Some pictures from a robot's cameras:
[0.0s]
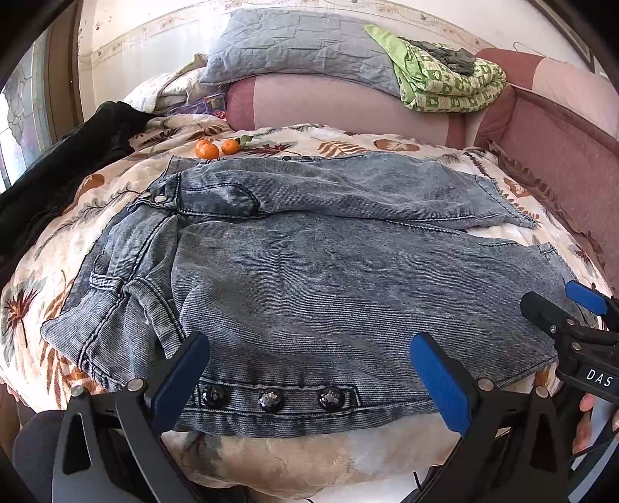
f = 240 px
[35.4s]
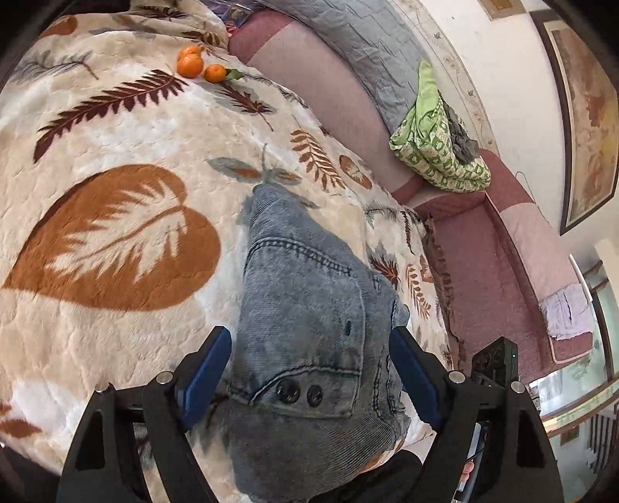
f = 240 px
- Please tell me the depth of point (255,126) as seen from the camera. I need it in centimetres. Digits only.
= 28.7
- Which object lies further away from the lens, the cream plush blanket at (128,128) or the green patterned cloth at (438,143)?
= green patterned cloth
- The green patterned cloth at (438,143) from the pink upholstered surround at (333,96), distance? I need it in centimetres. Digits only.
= 31.0
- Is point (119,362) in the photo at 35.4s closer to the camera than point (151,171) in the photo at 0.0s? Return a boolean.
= True
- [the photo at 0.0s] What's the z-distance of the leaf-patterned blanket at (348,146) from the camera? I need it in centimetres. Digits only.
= 43.4
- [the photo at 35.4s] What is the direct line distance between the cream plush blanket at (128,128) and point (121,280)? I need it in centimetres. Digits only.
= 14.0
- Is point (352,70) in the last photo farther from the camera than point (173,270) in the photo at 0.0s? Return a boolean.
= True
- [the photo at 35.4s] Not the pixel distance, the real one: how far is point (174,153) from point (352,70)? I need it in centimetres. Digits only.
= 57.2
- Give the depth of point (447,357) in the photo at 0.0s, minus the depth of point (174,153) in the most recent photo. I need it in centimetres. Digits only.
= -8.9
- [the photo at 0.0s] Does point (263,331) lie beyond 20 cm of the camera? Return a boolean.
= False
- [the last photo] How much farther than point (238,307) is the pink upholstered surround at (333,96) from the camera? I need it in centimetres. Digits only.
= 34.8
